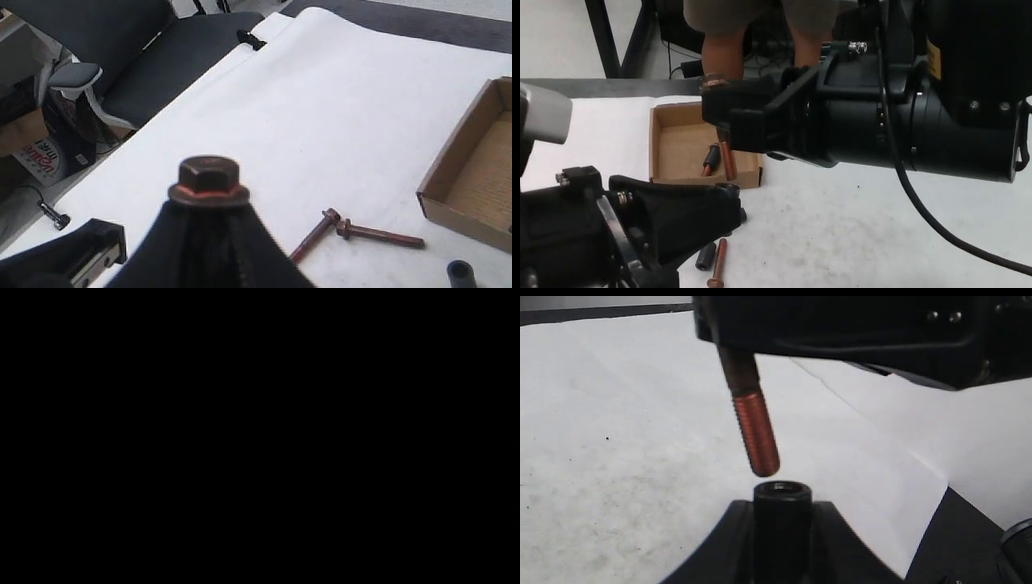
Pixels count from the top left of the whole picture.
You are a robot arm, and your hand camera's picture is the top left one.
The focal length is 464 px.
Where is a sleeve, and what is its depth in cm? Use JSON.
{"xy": [462, 280], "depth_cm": 34.5}
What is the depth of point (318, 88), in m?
0.623
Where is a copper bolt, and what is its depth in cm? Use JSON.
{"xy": [207, 183], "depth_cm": 10.6}
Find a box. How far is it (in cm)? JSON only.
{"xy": [475, 175], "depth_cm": 43.0}
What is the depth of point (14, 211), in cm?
212.3
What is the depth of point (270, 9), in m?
2.368
